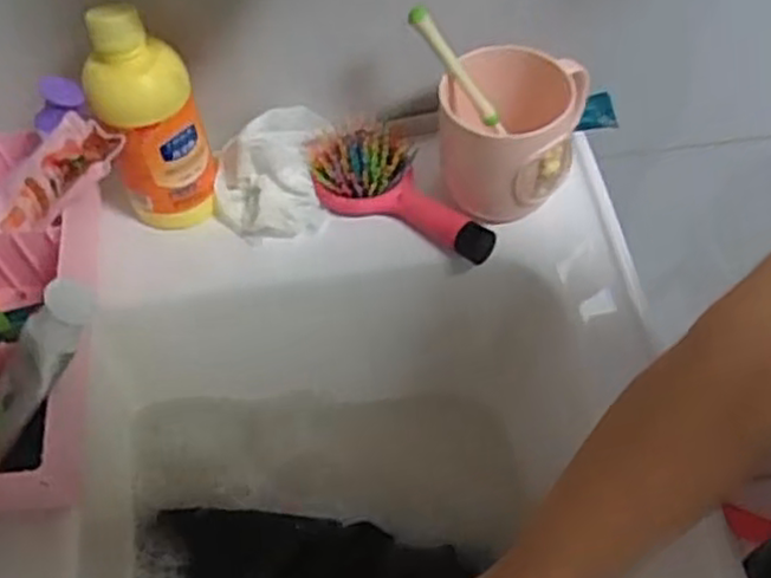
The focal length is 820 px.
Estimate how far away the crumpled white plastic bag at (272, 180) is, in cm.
56.4
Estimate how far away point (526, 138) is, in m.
0.51
